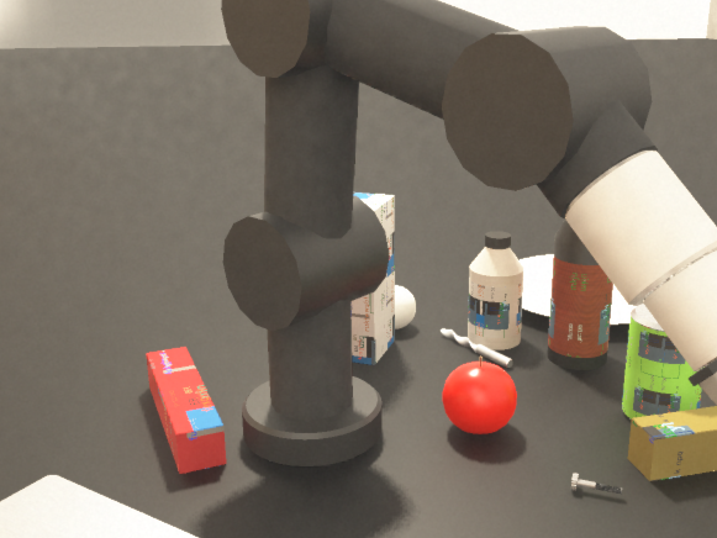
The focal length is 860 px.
Question: Please identify which of the bolt near (592, 485) and the spot at pixel (391, 301) is nearest the camera.
Answer: the bolt near (592, 485)

Question: What's the distance from my viewpoint to the bottle near (578, 305)?
Answer: 92.3 cm

Question: Range to the box near (715, 439)?
Answer: 73.8 cm

Question: Depth difference? the spot at pixel (433, 126) vs. the spot at pixel (604, 404).
Answer: 157.3 cm

Question: How far does the camera sit from the spot at pixel (335, 247)?
Answer: 73.1 cm

